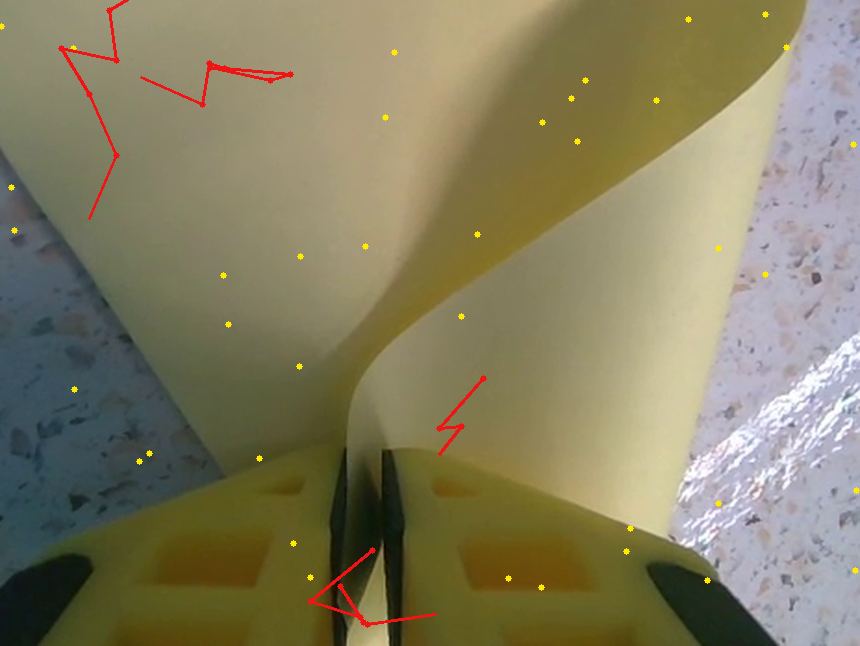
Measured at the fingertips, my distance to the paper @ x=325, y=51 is 55 millimeters.
